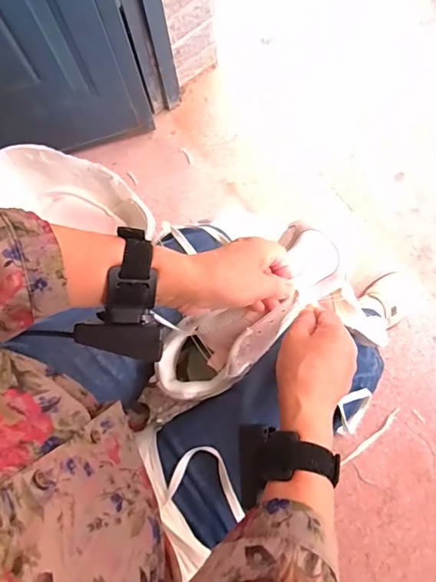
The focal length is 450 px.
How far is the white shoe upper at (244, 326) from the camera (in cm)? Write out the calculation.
Edge pixels: (163, 393), (333, 244)
Physical span ~ 23.9 cm
Span in the image = sqrt((333 - 163)**2 + (393 - 244)**2) = 226 px
Depth = focal length * physical span / span in the image = 450 * 23.9 / 226 = 47.6 cm
